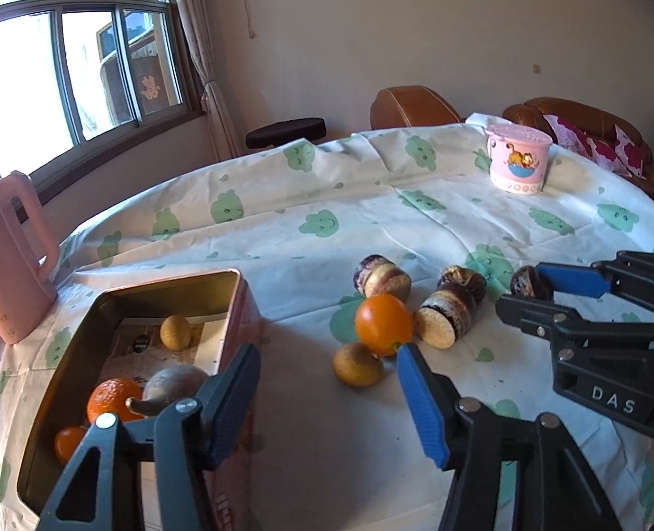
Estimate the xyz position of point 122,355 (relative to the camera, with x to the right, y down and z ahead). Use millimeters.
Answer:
(-174, 75, 193)

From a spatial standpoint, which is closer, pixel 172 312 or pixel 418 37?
pixel 172 312

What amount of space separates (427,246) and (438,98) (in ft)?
4.206

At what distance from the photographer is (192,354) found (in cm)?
19.1

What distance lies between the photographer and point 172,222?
1.139 ft

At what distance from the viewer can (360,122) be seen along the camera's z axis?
7.234 ft

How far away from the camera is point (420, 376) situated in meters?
0.087

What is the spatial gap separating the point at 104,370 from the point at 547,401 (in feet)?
1.071

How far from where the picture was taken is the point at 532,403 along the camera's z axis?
122 millimetres

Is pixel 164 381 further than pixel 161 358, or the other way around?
pixel 161 358

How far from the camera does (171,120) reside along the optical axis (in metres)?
1.535

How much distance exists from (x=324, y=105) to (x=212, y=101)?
2.962 ft

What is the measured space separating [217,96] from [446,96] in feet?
6.055

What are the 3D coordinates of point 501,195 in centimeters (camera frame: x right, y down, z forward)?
(23.2, -9.5, 32.7)

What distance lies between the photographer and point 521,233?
0.255 m

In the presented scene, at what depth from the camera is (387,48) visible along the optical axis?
1.793 metres

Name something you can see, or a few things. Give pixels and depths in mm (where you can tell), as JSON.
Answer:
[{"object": "small tangerine", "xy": [68, 444]}, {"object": "pink kettle", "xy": [2, 254]}, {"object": "brown kiwi-like fruit", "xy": [176, 331], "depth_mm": 185}, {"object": "pink tin box", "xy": [241, 311], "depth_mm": 169}, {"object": "cartoon cat", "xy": [518, 158], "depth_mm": 300}, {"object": "greyish fruit", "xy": [175, 379], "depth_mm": 124}]

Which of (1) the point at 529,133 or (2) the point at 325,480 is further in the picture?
(1) the point at 529,133
